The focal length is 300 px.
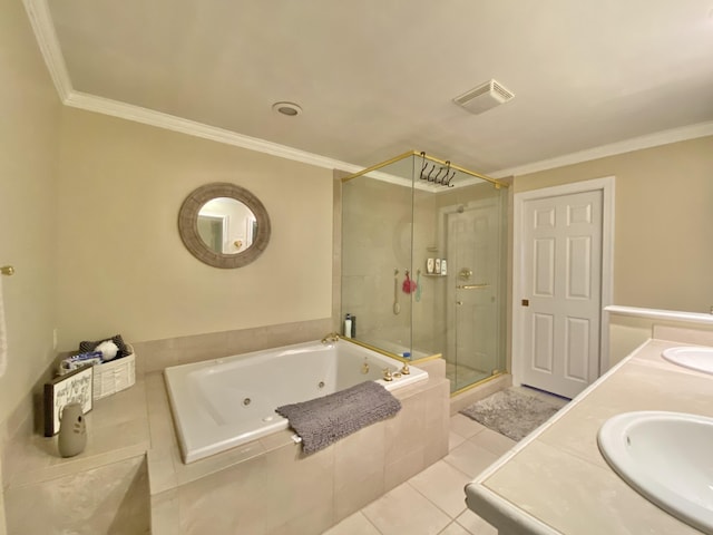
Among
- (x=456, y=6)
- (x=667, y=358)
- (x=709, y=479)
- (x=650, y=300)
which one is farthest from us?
(x=650, y=300)

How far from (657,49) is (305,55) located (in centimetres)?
169

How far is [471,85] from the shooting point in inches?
66.9

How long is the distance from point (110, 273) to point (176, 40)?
57.0 inches

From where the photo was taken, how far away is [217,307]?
235 centimetres

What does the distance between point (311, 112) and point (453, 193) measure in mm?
1835

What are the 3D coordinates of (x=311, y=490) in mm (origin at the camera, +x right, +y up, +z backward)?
(-216, -1068, -1426)

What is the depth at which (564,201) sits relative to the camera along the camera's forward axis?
2906 mm

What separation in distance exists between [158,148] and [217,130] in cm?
43

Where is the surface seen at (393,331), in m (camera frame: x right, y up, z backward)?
(0.36, -0.62, -2.89)

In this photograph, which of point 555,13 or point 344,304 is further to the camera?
point 344,304

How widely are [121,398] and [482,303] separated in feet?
10.7

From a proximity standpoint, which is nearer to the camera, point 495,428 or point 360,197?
point 495,428

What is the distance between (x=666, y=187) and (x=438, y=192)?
1787 millimetres

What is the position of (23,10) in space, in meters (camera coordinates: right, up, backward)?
(-1.29, 0.99, -1.15)

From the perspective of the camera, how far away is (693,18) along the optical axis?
1.24m

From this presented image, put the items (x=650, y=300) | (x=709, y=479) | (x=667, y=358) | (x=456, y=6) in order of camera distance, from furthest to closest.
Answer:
1. (x=650, y=300)
2. (x=667, y=358)
3. (x=456, y=6)
4. (x=709, y=479)

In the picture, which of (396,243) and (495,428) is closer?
(495,428)

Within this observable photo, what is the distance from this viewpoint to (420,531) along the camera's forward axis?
4.98 feet

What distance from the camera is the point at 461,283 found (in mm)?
3326

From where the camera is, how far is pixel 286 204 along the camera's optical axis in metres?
2.68

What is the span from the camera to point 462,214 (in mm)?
3307

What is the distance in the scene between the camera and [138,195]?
6.65 feet
